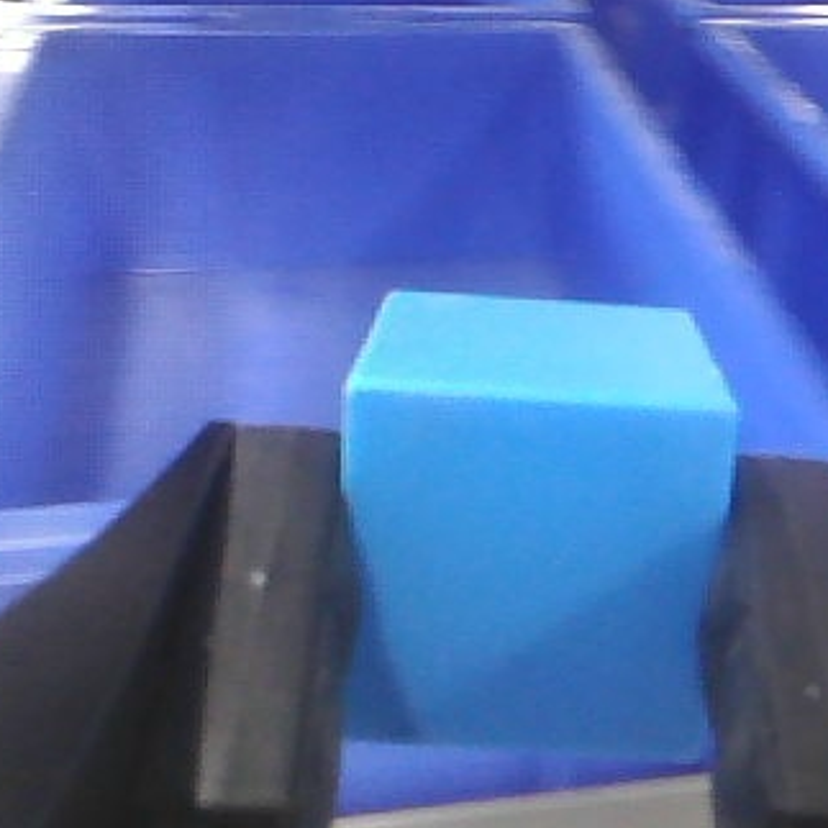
- the blue block span: 5.2 cm.
- object width the blue block: 3.3 cm.
- depth reading for the blue block: 11.2 cm.
